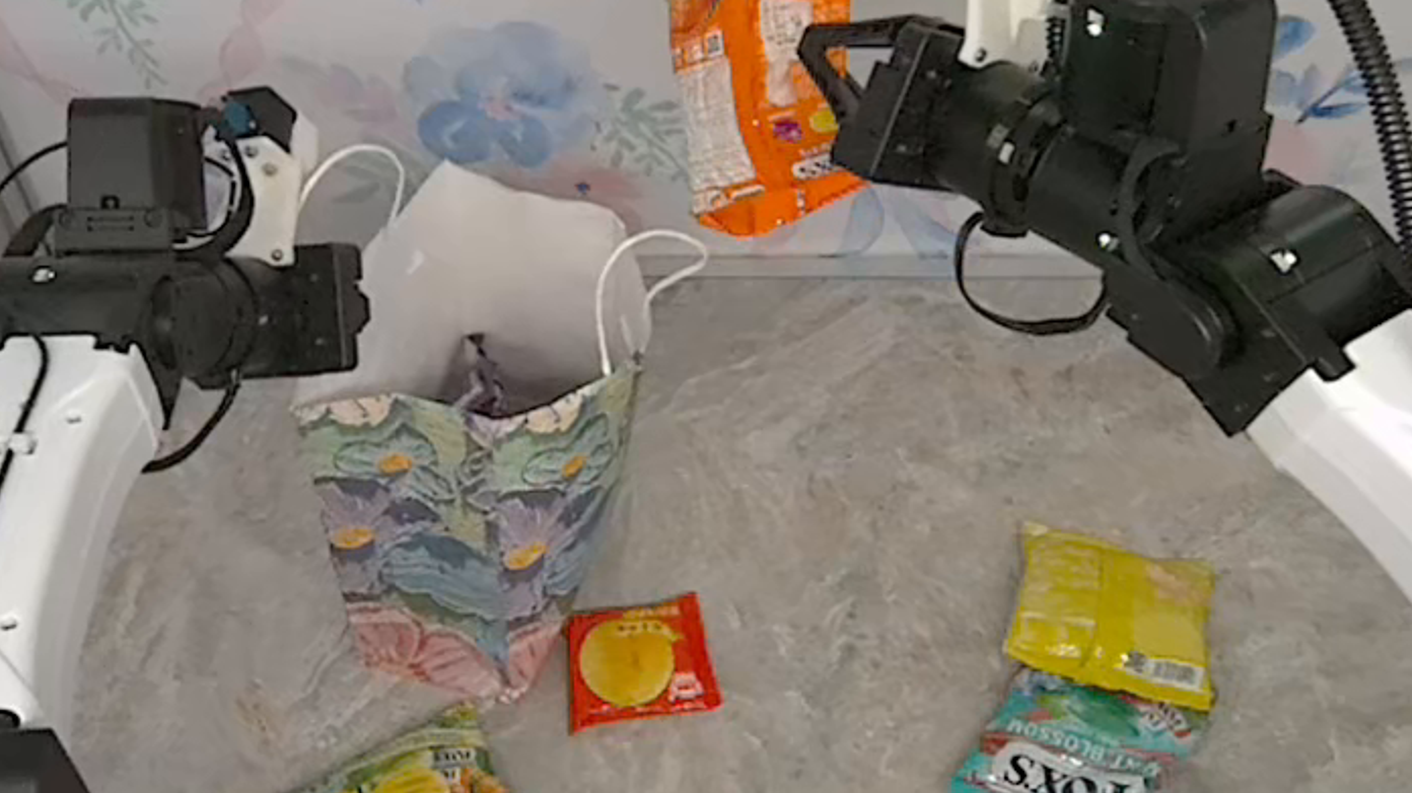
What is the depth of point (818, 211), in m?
0.74
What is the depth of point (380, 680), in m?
0.99
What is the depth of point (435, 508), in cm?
86.7
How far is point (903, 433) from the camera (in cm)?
112.2
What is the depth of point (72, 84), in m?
1.13
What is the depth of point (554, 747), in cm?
96.5
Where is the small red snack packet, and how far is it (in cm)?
(633, 666), 98.9 cm
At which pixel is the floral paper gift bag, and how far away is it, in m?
(469, 471), 0.828 m
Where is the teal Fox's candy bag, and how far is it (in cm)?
(1100, 757), 91.9 cm
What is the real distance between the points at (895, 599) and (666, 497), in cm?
18.1
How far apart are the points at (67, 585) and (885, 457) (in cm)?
69.3
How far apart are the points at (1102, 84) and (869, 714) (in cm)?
53.8
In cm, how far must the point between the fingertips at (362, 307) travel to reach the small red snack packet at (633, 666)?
29.6
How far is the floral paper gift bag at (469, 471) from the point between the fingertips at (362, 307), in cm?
12.4
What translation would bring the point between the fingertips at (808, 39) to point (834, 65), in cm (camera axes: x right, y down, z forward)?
1.1, 1.4, -0.9
